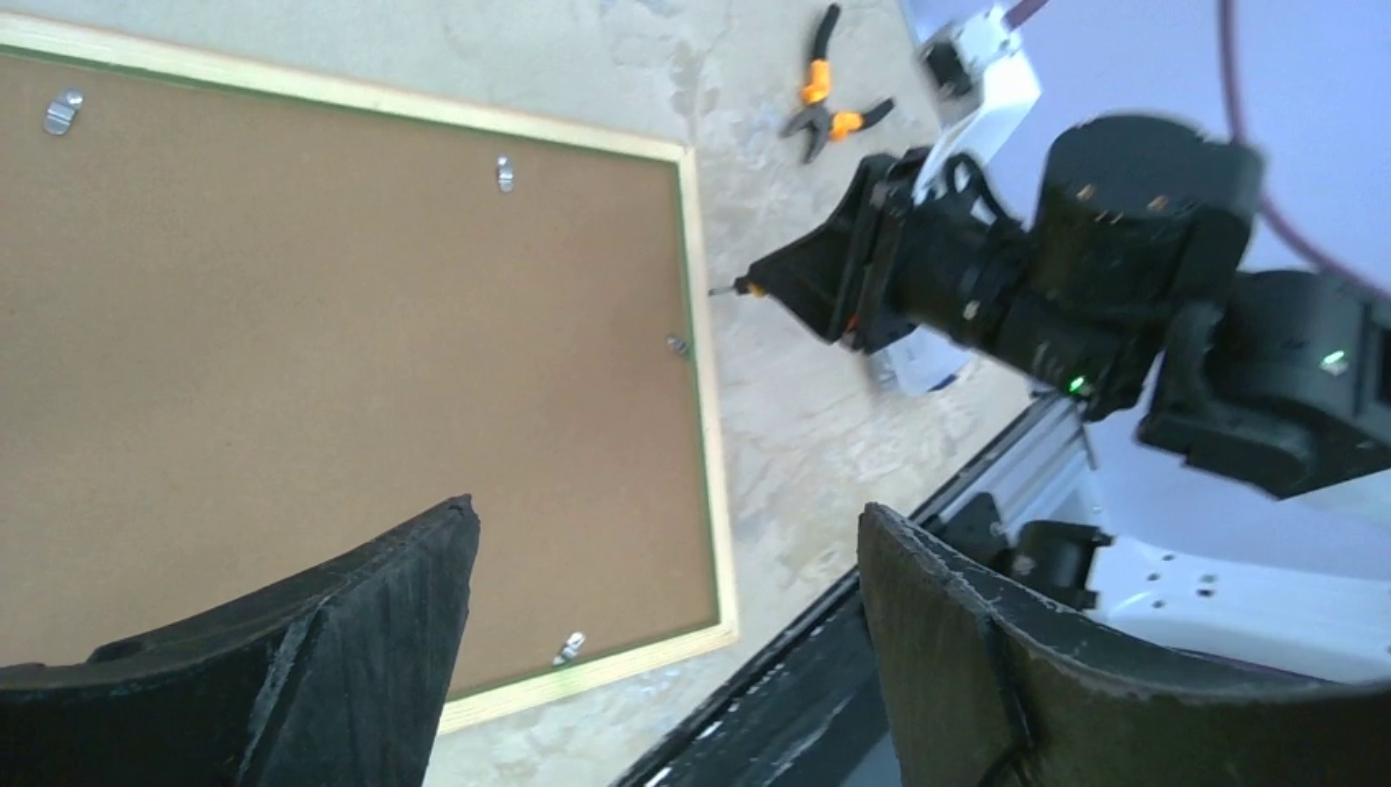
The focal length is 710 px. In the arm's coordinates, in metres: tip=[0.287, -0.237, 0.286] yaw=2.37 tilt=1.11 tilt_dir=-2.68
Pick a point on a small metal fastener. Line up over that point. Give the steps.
Small metal fastener: at (571, 646)
Spot straight below the gripper: (400, 513)
Gap right in the image: about 0.099 m
Gap up in the image: about -0.076 m
Image right, in the arm's axes = (cos(yaw), sin(yaw)) = (cos(2.37), sin(2.37)) = (-0.717, 0.697)
Image up, in the arm's axes = (-sin(yaw), cos(yaw)) = (-0.697, -0.717)
Move = gap right * image right + gap up * image up = 0.099 * (-0.717, 0.697) + (-0.076) * (-0.697, -0.717) = (-0.018, 0.123) m
Goal = tip + move = (0.287, -0.237) + (-0.018, 0.123) = (0.269, -0.114) m
Distance to move = sqrt((-0.018)^2 + 0.123^2) = 0.124 m
Lined up already (within 0.02 m)? 0.124 >= 0.02, so no
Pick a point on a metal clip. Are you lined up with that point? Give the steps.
Metal clip: at (64, 105)
Spot straight below the gripper: (400, 513)
Gap right in the image: about -0.148 m
Gap up in the image: about 0.170 m
Image right, in the arm's axes = (cos(yaw), sin(yaw)) = (cos(2.37), sin(2.37)) = (-0.717, 0.697)
Image up, in the arm's axes = (-sin(yaw), cos(yaw)) = (-0.697, -0.717)
Move = gap right * image right + gap up * image up = -0.148 * (-0.717, 0.697) + 0.170 * (-0.697, -0.717) = (-0.012, -0.225) m
Goal = tip + move = (0.287, -0.237) + (-0.012, -0.225) = (0.275, -0.462) m
Distance to move = sqrt((-0.012)^2 + (-0.225)^2) = 0.225 m
Lined up (within 0.02 m)? 0.225 >= 0.02, so no
